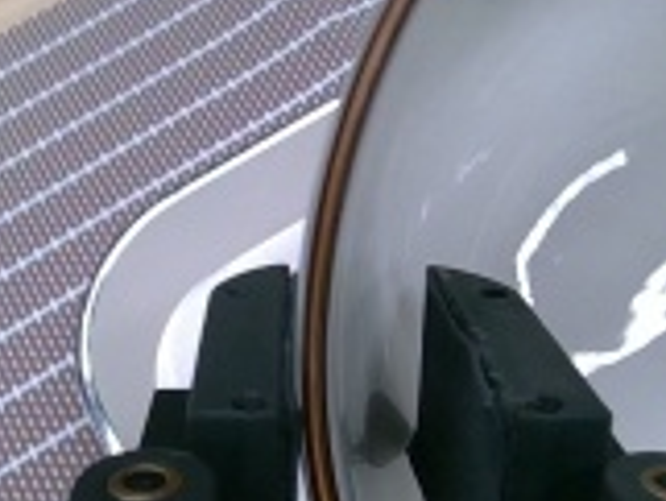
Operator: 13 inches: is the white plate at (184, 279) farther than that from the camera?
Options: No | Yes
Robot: No
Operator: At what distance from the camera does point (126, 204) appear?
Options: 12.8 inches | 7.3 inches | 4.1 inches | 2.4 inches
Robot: 7.3 inches
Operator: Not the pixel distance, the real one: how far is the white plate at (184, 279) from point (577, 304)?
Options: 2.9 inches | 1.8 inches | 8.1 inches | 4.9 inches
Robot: 2.9 inches
